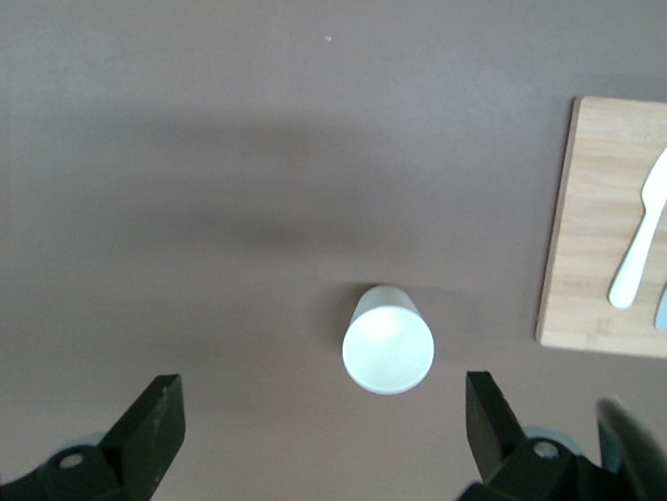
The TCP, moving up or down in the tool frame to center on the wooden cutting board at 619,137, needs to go 3.5 in up.
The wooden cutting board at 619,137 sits 16.9 in from the camera.
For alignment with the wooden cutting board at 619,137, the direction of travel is right.
